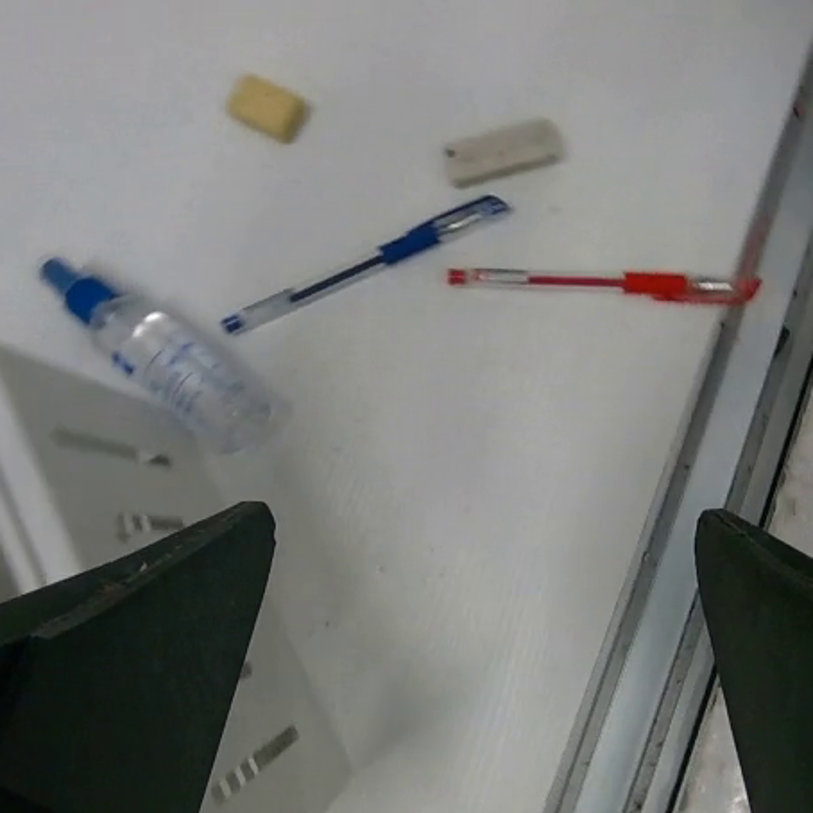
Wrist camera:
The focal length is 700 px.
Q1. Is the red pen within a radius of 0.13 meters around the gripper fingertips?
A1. No

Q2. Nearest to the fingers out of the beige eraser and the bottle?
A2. The bottle

